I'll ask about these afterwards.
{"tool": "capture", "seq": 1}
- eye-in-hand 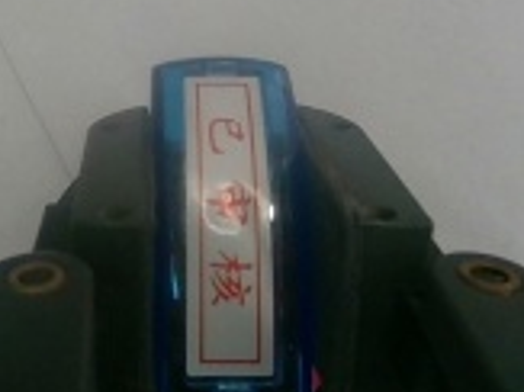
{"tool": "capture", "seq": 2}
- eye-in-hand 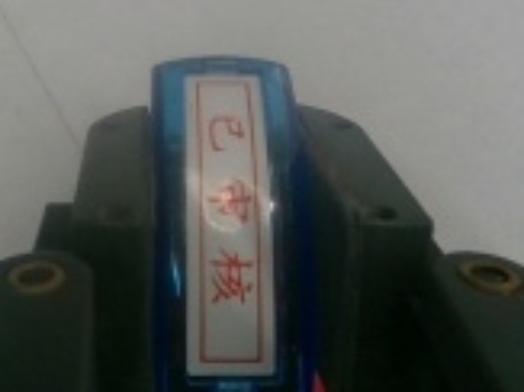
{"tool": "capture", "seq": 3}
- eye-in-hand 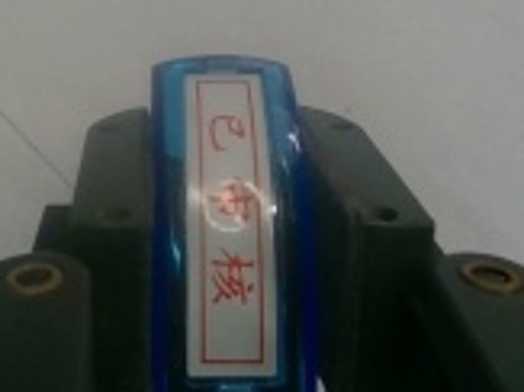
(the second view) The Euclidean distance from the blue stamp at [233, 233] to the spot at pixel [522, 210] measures 102 mm.
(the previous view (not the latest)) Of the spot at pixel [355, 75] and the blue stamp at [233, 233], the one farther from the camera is the spot at pixel [355, 75].
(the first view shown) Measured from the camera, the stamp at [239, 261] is 88 mm away.
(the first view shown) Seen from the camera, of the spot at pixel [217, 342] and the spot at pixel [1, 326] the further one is the spot at pixel [217, 342].
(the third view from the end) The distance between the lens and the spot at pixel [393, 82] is 173 mm.
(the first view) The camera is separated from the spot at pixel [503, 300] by 72 mm.
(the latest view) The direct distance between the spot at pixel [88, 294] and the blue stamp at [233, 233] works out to 25 mm.
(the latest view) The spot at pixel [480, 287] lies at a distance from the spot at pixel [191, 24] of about 115 mm.
